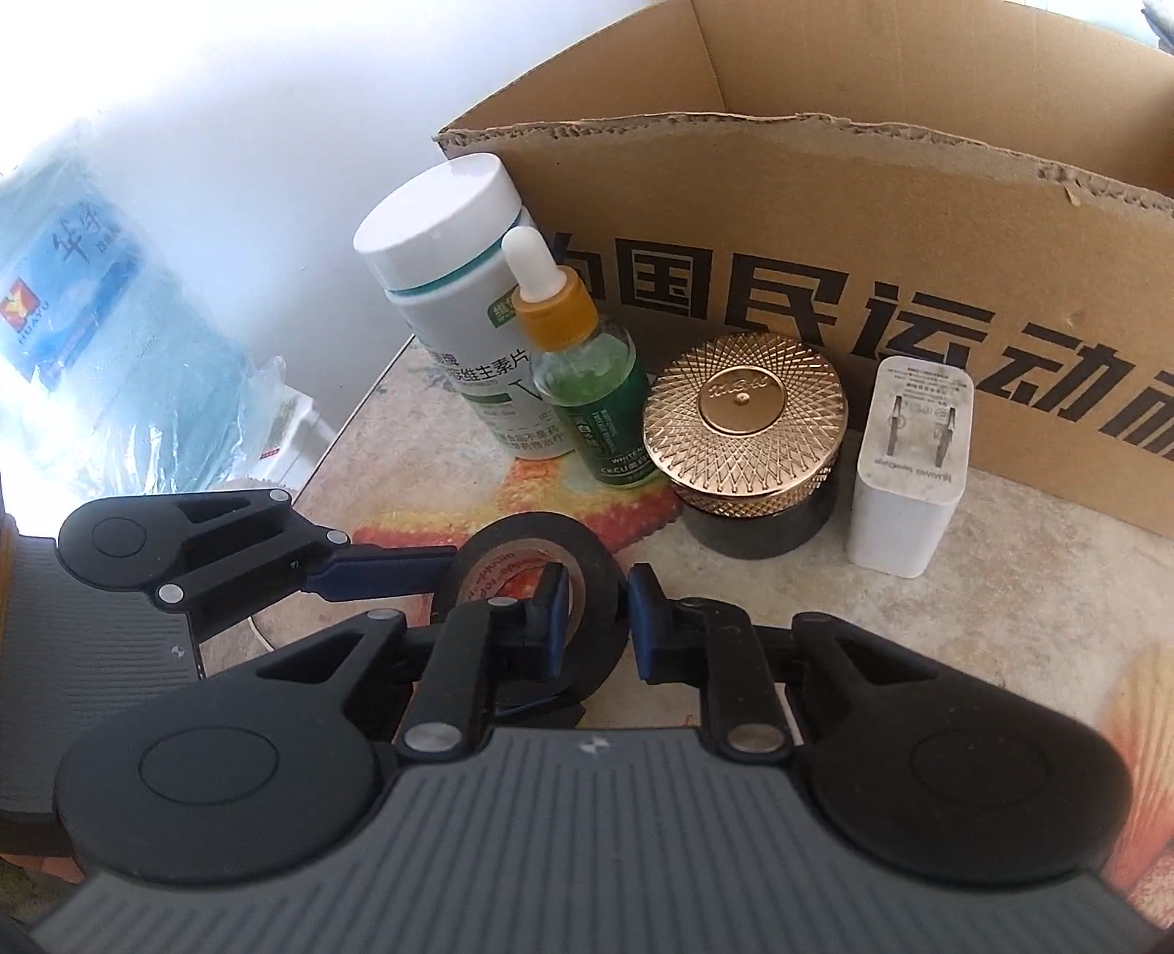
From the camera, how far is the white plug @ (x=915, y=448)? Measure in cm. The white plug @ (x=915, y=448) appears at a camera distance of 11.5cm.
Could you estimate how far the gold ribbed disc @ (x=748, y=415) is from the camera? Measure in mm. The z-distance from the camera to the gold ribbed disc @ (x=748, y=415) is 140mm.
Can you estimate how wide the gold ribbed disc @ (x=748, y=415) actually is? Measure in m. In reality, the gold ribbed disc @ (x=748, y=415) is 0.055m wide.
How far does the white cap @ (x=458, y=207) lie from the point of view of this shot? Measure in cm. Seen from the camera, the white cap @ (x=458, y=207) lies at a depth of 13.2cm.
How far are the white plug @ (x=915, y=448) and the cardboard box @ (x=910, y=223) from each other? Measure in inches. The distance of the white plug @ (x=915, y=448) from the cardboard box @ (x=910, y=223) is about 2.1in.
